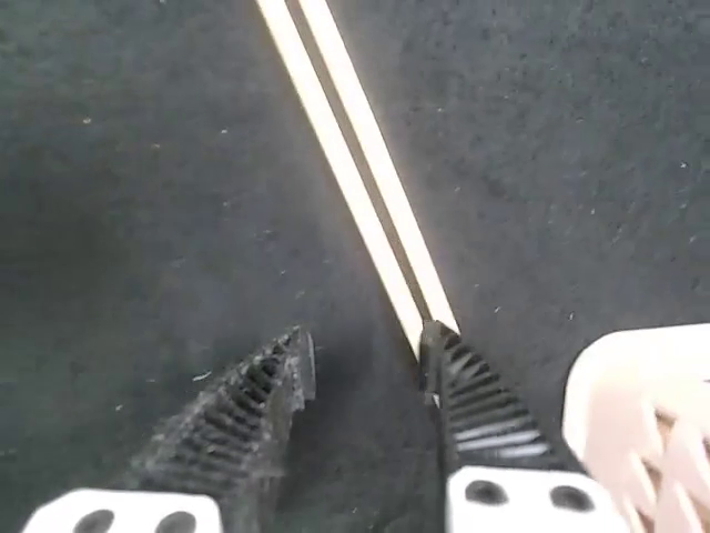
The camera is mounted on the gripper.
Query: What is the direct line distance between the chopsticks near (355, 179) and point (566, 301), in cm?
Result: 8.3
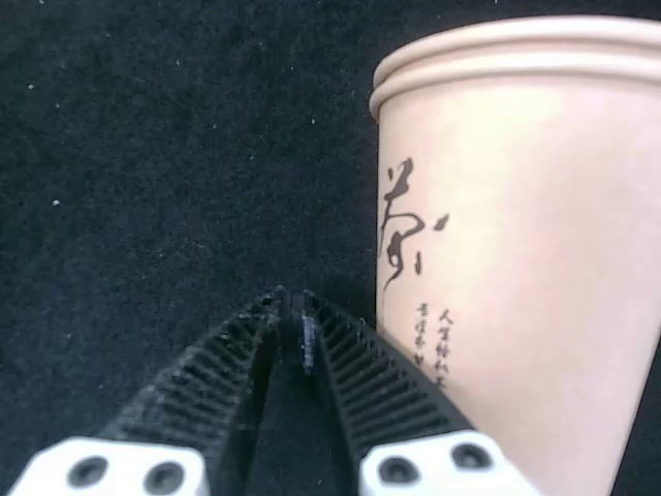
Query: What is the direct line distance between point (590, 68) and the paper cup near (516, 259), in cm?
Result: 3.4
